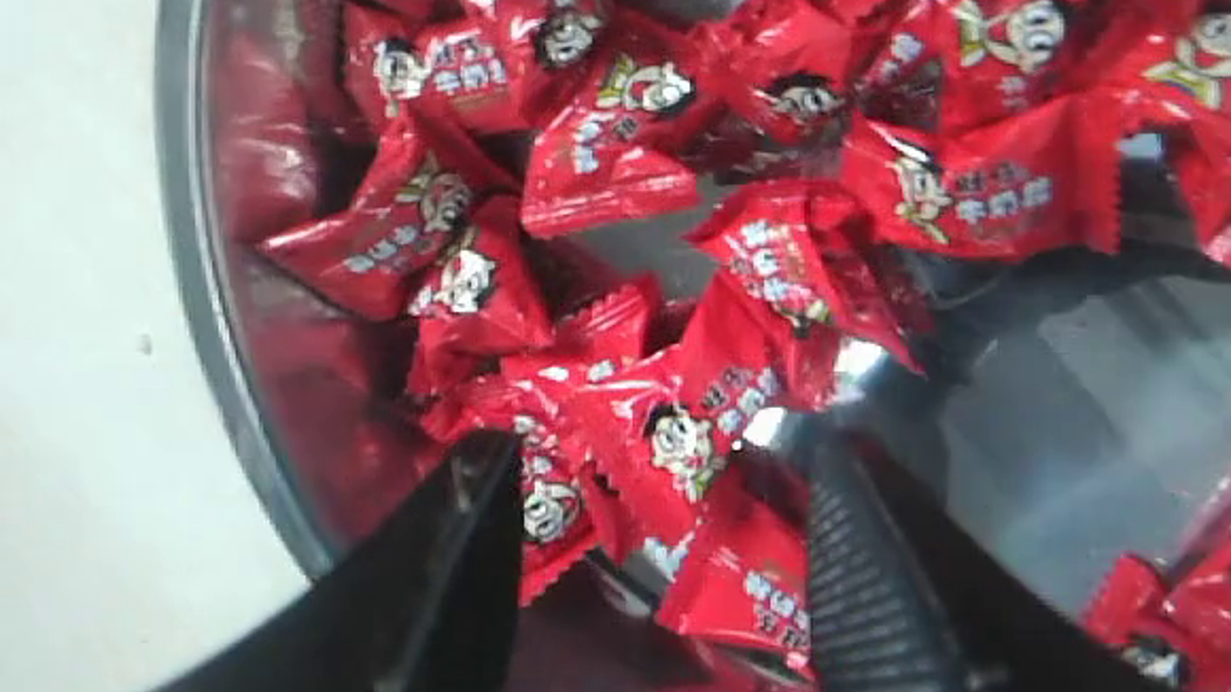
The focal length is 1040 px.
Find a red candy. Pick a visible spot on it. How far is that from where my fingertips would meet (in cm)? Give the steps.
Where the fingertips would meet: pixel (671, 503), depth ~ 12.0 cm
Red candy: pixel (361, 257), depth ~ 17.4 cm
Ahead = object depth - fingertip depth = 17.4 - 12.0 = 5.4 cm
Right of the fingertips ~ -5.2 cm
Down from the fingertips ~ -2.7 cm
Straight-line distance = sqrt(ahead**2 + right**2 + down**2) = sqrt(5.4**2 + (-5.2)**2 + (-2.7)**2) = 8.0 cm
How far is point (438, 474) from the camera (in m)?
0.101
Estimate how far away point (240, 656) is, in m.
0.072
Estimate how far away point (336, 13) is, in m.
0.179
